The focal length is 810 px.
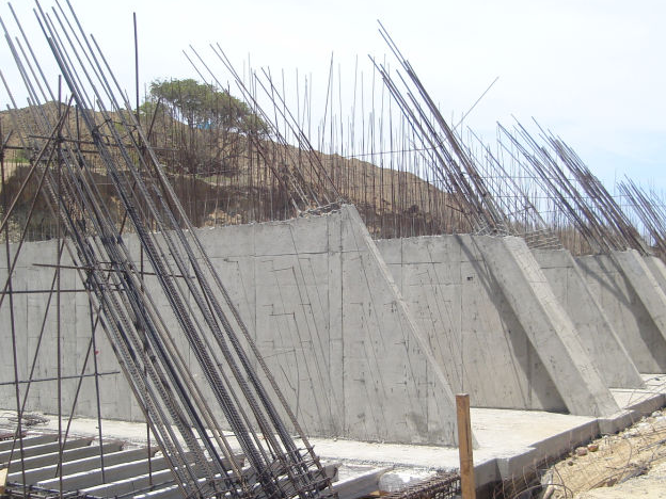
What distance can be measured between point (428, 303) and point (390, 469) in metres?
3.84

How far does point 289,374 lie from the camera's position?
34.2 ft

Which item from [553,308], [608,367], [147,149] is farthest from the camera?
[608,367]

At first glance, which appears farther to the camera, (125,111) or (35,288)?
(35,288)

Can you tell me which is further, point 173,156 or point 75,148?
point 173,156

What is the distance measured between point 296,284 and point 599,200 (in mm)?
9094

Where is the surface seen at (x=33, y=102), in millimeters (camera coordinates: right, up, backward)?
(-2772, 1358, -7586)

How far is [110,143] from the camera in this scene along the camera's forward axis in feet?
25.6

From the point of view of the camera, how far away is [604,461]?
8.89 metres

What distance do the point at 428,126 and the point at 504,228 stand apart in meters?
2.01

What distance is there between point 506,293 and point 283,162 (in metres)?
3.59

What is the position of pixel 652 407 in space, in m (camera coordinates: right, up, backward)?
(4.67, -2.32, -11.76)

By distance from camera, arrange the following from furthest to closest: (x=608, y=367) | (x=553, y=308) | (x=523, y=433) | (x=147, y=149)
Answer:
(x=608, y=367)
(x=553, y=308)
(x=523, y=433)
(x=147, y=149)

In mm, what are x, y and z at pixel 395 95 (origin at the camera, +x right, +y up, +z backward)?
(966, 2378, -12585)

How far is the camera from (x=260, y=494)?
19.7 ft

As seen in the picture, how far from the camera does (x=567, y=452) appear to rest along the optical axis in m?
9.24

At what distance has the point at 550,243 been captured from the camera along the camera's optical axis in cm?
1418

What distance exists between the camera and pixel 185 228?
12.2 metres

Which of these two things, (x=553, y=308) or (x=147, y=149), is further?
(x=553, y=308)

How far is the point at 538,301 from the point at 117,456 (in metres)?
5.60

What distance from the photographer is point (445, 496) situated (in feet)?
22.7

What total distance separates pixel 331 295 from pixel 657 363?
8317mm

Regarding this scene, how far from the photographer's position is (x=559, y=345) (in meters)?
10.6
